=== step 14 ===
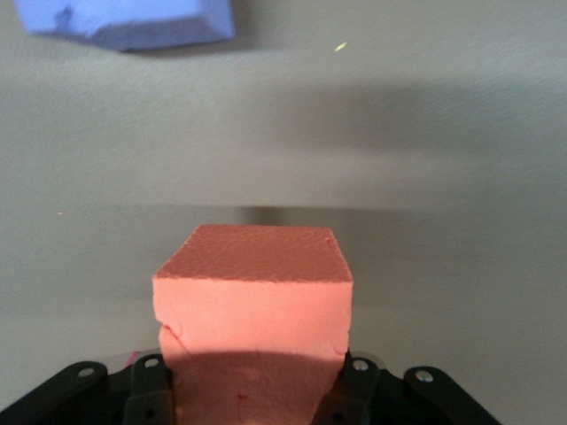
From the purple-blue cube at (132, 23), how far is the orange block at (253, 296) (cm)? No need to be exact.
approx. 10 cm
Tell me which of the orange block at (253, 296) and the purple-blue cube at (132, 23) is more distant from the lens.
the purple-blue cube
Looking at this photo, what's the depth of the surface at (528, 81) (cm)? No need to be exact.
approx. 17 cm
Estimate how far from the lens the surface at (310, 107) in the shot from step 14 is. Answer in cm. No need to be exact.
approx. 17 cm
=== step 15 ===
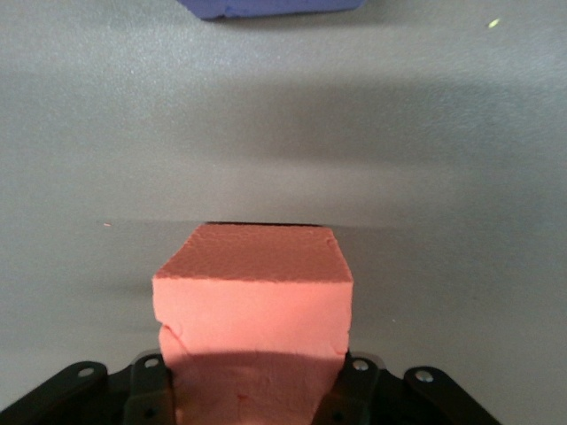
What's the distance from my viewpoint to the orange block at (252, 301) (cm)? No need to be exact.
approx. 10 cm
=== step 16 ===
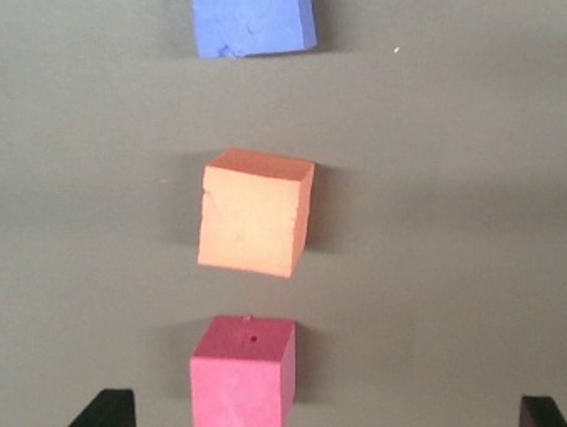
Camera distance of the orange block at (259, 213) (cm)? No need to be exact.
approx. 40 cm
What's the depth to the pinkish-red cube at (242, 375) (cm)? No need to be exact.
approx. 44 cm
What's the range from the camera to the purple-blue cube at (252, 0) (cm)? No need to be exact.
approx. 36 cm
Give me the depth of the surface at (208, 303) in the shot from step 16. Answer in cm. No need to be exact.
approx. 49 cm
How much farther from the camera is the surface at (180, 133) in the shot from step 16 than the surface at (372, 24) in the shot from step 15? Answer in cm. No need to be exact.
32 cm
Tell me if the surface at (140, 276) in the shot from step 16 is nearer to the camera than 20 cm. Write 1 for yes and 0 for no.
0
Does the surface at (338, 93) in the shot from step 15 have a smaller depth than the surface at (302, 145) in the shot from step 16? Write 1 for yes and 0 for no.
1
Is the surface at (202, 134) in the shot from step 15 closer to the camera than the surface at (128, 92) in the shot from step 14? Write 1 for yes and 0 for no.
1
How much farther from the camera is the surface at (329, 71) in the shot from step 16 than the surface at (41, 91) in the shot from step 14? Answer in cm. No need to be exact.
24 cm
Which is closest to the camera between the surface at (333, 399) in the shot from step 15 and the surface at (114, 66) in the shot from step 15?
the surface at (333, 399) in the shot from step 15
